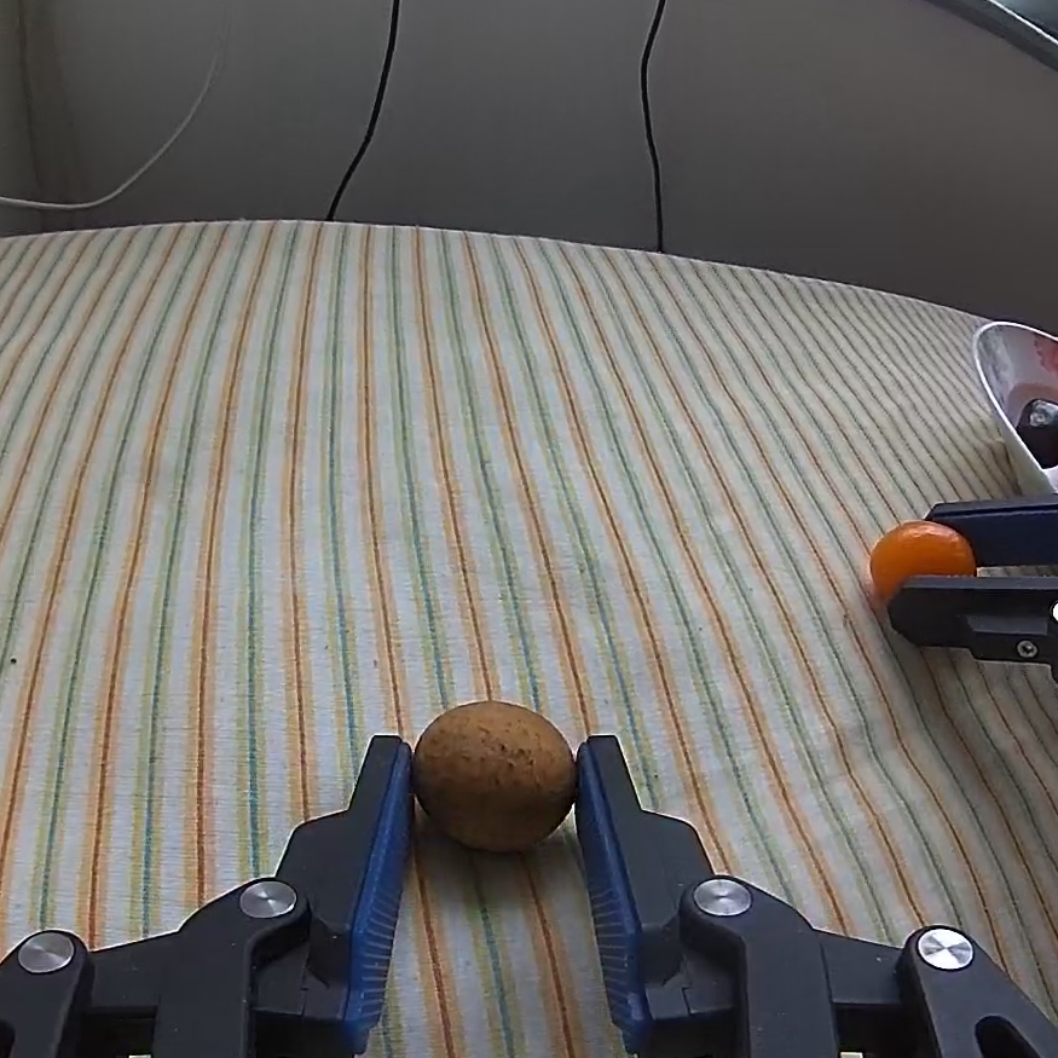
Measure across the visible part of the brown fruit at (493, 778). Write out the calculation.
Actual size ≈ 2.5 cm
Edges: (493, 701), (493, 851)
Size in the image = 851 - 701 = 150 px
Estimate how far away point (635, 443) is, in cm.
20.0
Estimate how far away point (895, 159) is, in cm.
41.7
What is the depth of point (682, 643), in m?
0.158
